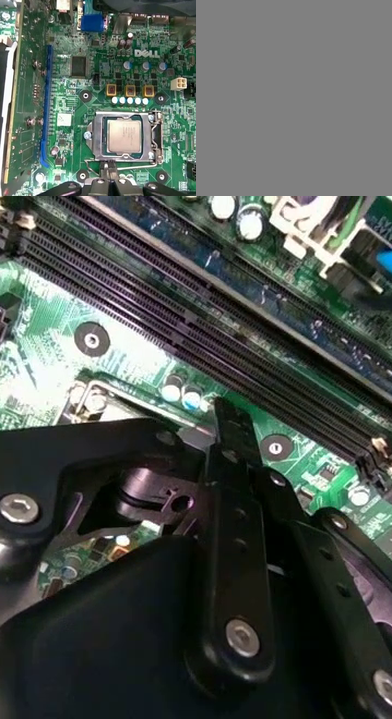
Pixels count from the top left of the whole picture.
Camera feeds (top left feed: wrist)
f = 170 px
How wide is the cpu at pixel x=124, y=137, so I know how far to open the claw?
3 centimetres

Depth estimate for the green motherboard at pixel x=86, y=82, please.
17 centimetres

